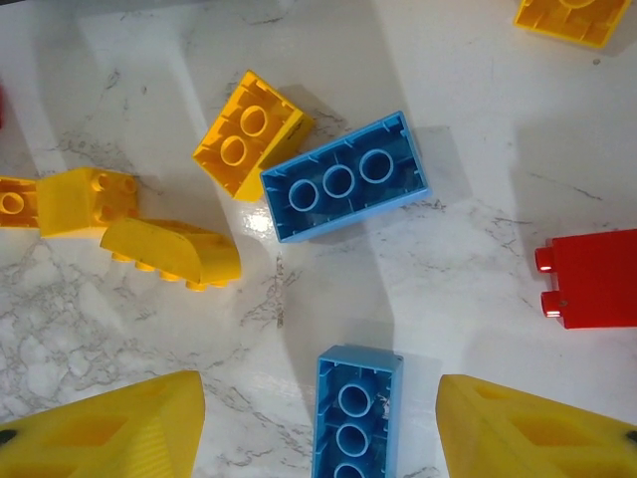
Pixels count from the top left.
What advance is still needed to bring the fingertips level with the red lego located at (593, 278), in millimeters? The forward offset of the red lego located at (593, 278) from the gripper's fingertips along the gripper's pointing direction is 44 millimeters.
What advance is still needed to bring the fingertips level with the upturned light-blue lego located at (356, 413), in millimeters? The forward offset of the upturned light-blue lego located at (356, 413) from the gripper's fingertips along the gripper's pointing direction is 41 millimeters.
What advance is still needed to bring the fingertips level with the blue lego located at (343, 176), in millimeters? The forward offset of the blue lego located at (343, 176) from the gripper's fingertips along the gripper's pointing direction is 88 millimeters.
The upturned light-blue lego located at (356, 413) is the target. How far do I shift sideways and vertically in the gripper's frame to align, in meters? To line the gripper up with the upturned light-blue lego located at (356, 413) in its own frame, it should move 0.014 meters to the right and 0.052 meters down.
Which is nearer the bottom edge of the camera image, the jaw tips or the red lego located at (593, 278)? The jaw tips are closer to the bottom edge than the red lego located at (593, 278).
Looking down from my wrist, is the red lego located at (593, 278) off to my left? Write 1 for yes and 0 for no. 0
